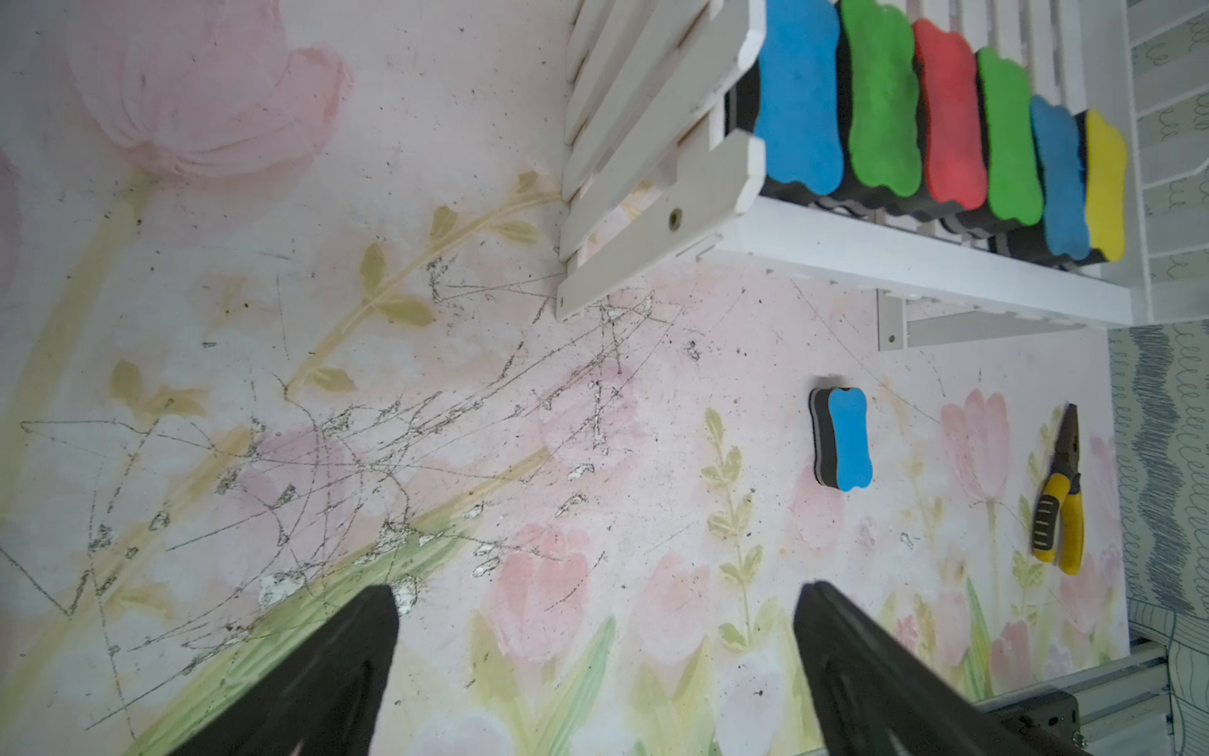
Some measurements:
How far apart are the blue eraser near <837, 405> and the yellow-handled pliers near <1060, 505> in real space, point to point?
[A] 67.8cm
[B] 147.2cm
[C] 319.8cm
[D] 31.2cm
D
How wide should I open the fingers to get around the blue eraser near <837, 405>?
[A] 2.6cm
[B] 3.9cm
B
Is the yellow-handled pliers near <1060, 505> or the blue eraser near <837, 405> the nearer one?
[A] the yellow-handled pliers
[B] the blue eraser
B
